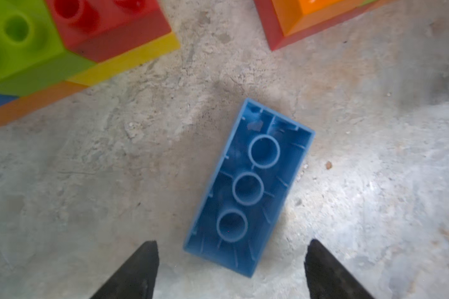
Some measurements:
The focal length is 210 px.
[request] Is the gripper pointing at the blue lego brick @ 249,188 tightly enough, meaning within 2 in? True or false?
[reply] true
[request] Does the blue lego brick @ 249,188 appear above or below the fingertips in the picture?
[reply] above
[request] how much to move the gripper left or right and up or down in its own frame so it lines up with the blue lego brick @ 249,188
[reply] right 0.7 cm / up 2.4 cm
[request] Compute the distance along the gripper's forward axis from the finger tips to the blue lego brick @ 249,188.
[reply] approximately 0.9 cm
